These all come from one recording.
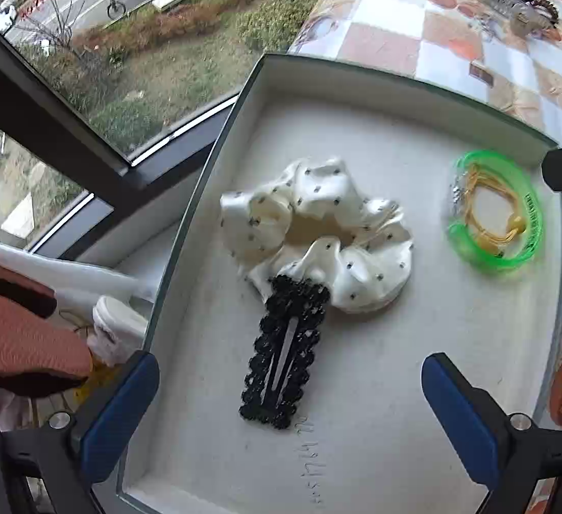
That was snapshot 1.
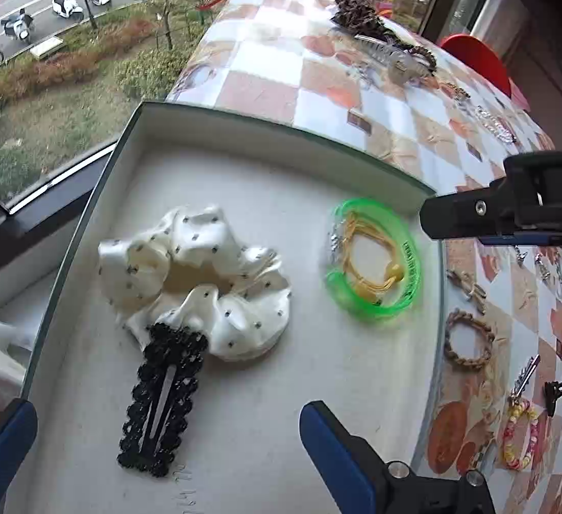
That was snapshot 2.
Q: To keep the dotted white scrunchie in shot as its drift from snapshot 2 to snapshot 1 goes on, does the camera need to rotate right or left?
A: Right
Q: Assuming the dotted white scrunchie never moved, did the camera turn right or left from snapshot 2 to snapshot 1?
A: Left
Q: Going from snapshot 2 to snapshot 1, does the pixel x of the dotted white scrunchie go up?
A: Yes
